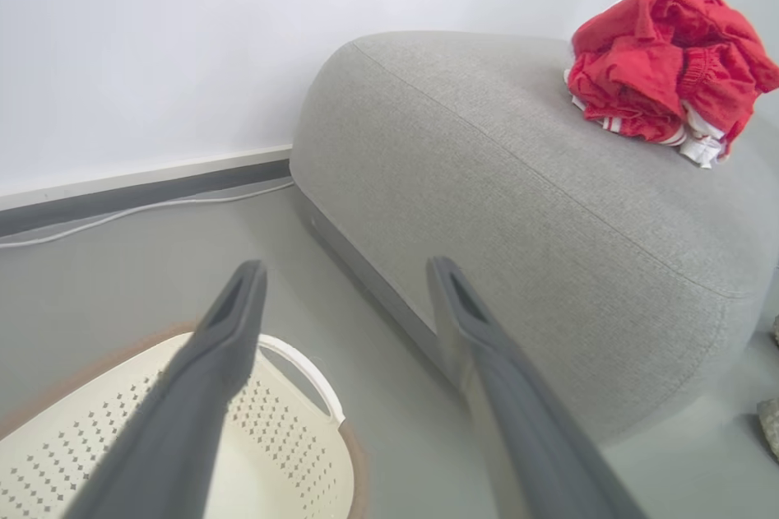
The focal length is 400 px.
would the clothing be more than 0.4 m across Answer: no
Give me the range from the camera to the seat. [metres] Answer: 0.405 m
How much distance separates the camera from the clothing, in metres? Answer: 0.380 m
